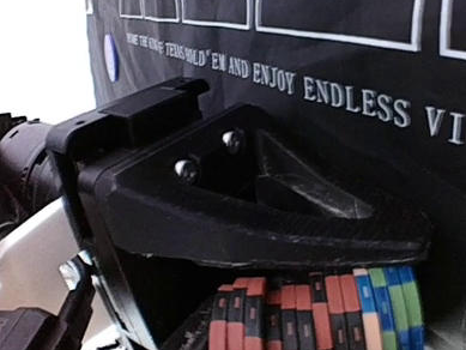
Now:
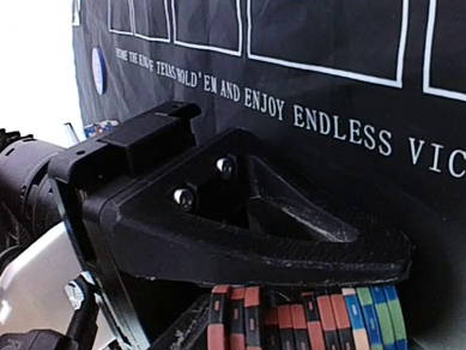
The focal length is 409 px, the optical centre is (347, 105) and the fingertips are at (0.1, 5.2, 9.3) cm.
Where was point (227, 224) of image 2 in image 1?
[230, 197]
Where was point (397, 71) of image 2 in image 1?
[412, 33]
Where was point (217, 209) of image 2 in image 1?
[222, 185]
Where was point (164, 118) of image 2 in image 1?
[170, 91]
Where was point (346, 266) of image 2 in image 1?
[359, 244]
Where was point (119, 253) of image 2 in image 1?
[114, 227]
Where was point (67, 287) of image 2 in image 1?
[63, 266]
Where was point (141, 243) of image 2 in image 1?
[138, 216]
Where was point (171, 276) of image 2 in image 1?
[169, 252]
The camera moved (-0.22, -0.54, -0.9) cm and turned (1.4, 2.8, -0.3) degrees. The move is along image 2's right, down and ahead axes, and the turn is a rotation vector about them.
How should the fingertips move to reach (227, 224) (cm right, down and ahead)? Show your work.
Match in image 1: (230, 197)
Lens distortion: large, but it has little effect on this depth
Corrected for the turn = (230, 197) rotated by (-1.4, -2.8, 0.3) degrees = (207, 208)
Shift in x = 207 − 227 = -20 px
Pixels from centre = 207 − 347 = -140 px
Depth = (focal length × move right − pixels from centre × move ahead) ÷ shift = (409 × (-0.22) − (-140) × (-0.9)) ÷ (-20) = (-89.98 − 126) ÷ (-20) = -215.98 ÷ (-20) = 10.8 cm
Right of the camera ≈ -3.4 cm
Down from the camera ≈ 3.3 cm
Offset = (right, down, depth) − fingertips = (-3.4, 3.3, 10.8) − (0.1, 5.2, 9.3) = (-3.5, -1.9, 1.5) cm
Between the fingers? no
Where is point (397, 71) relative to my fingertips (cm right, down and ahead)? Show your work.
Match in image 1: (412, 33)
Lens distortion: small
Corrected for the turn = (412, 33) rotated by (-1.4, -2.8, 0.3) degrees = (392, 44)
Shift in y = 44 − 71 = -27 px
Pixels from centre = 44 − 105 = -61 px
Depth = (focal length × move down − pixels from centre × move ahead) ÷ shift = (409 × (-0.54) − (-61) × (-0.9)) ÷ (-27) = (-220.86 − 54.9) ÷ (-27) = -275.76 ÷ (-27) = 10.2 cm
Right of the camera = (x − centre x) × depth ÷ focal length = (397 − 347) × 10.2 ÷ 409 = 1.2 cm
Down from the camera = (y − centre y) × depth ÷ focal length = (71 − 105) × 10.2 ÷ 409 = -0.8 cm
Offset = (right, down, depth) − fingertips = (1.2, -0.8, 10.2) − (0.1, 5.2, 9.3) = (1.1, -6.0, 0.9) cm
Between the fingers? no
